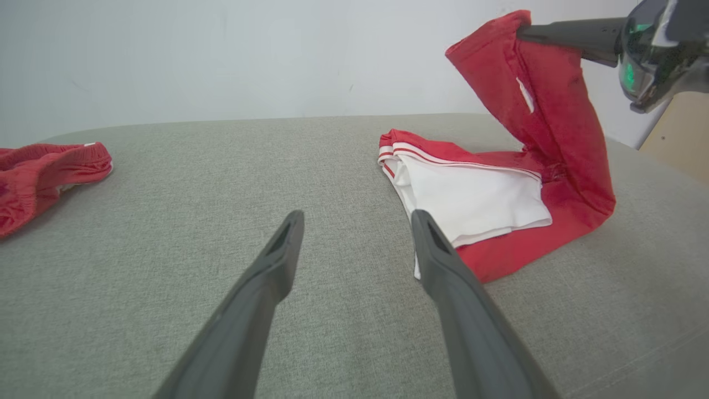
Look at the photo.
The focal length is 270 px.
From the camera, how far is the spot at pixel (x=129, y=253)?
Estimated at 20.1 cm.
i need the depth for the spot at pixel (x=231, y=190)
About 26.5 cm from the camera.
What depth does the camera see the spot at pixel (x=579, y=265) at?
It's about 22.8 cm away.
